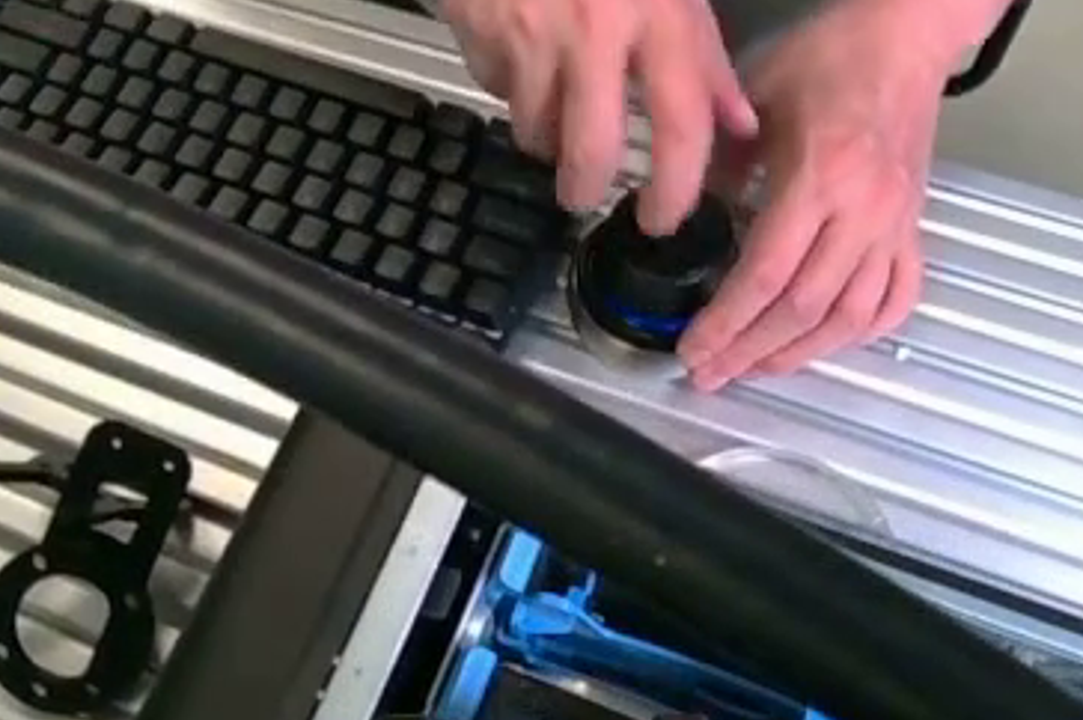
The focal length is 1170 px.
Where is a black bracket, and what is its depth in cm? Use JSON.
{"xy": [126, 483], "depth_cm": 42.5}
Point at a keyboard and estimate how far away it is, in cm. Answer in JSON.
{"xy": [397, 188], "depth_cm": 48.5}
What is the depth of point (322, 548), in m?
0.262
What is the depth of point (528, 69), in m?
0.388
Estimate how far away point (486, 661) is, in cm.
25.6
